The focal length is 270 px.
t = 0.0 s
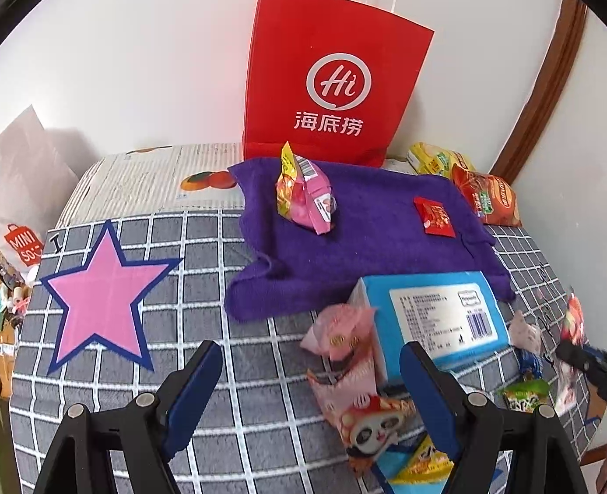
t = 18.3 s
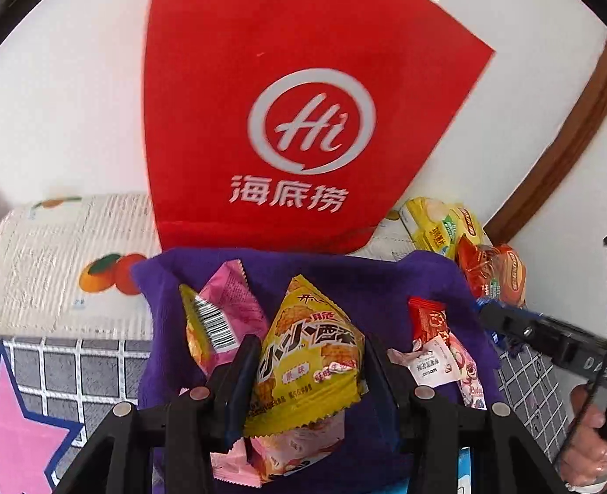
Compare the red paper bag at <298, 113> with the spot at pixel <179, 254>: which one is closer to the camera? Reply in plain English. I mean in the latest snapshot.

Looks like the red paper bag at <298, 113>.

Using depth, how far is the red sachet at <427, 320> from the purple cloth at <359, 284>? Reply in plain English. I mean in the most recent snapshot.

The distance is about 87 millimetres.

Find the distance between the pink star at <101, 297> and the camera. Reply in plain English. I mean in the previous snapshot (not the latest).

Around 217 millimetres.

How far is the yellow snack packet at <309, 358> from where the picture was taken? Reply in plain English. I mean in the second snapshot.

Close to 81 millimetres.

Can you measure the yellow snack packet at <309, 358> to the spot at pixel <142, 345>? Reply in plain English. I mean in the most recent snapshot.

Around 177 millimetres.

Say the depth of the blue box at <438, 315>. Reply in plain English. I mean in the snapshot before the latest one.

That's 206 millimetres.

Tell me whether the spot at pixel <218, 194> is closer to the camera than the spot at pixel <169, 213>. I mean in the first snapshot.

no

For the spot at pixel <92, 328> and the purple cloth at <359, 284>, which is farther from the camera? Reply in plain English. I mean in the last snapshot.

The purple cloth at <359, 284>, by depth.

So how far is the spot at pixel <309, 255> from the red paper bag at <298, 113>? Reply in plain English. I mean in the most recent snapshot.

Approximately 134 millimetres.

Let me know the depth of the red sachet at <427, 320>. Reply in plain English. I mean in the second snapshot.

265 millimetres.

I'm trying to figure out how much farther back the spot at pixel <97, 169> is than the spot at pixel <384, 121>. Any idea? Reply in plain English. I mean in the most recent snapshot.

My estimate is 75 millimetres.

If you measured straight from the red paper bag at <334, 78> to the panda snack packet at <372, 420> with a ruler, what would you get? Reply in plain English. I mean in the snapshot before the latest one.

Just about 362 millimetres.

